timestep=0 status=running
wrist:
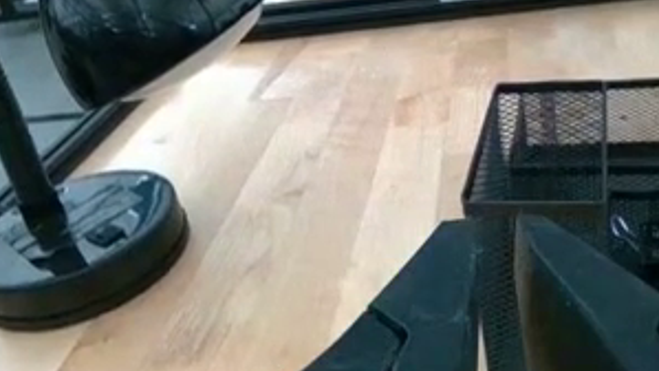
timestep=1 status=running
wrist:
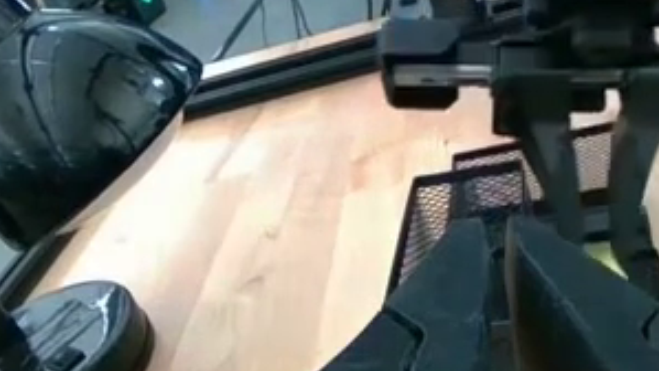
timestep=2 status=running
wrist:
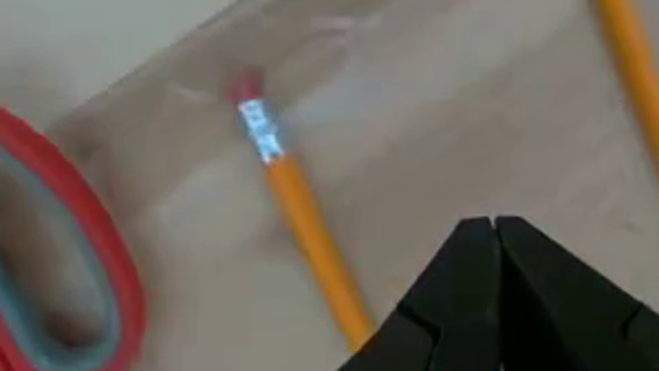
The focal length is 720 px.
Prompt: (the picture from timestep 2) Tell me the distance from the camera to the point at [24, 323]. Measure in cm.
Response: 17.3 cm

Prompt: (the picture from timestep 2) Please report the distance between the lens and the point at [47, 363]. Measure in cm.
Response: 17.4 cm

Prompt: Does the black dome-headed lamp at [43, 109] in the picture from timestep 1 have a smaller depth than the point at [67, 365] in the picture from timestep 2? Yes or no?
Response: no

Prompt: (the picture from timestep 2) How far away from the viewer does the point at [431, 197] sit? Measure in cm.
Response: 17.5 cm

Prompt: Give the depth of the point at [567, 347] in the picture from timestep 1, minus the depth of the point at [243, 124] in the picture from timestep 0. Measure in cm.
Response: -53.1 cm

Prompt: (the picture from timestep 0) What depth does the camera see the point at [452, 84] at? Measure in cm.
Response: 59.0 cm

